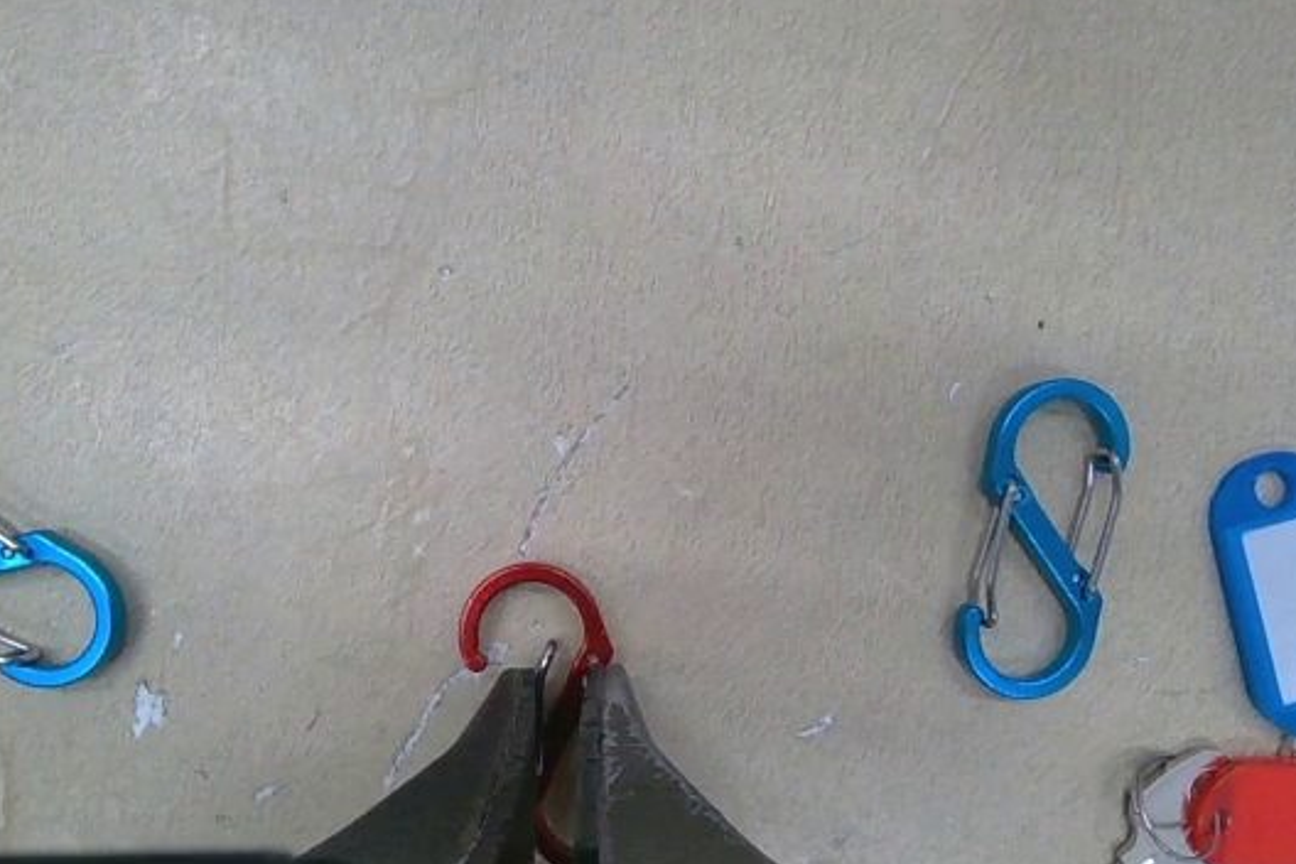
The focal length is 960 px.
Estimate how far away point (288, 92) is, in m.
0.145
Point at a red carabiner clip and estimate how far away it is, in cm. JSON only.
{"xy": [597, 649], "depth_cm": 15.3}
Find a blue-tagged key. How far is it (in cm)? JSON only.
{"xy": [1284, 533], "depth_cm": 15.5}
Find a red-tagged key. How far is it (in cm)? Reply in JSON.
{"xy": [1275, 821], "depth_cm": 15.8}
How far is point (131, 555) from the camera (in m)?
0.149
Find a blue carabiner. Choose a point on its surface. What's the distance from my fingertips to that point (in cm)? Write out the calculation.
Where the fingertips would meet: pixel (565, 689), depth ~ 14.8 cm
Blue carabiner: pixel (1017, 509), depth ~ 15.2 cm
Forward = object depth - fingertip depth = 15.2 - 14.8 = 0.4 cm
Right of the fingertips ~ 7.2 cm
Down from the fingertips ~ -2.8 cm
Distance = sqrt(forward**2 + right**2 + down**2) = sqrt(0.4**2 + 7.2**2 + (-2.8)**2) = 7.7 cm
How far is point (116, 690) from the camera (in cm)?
15.1
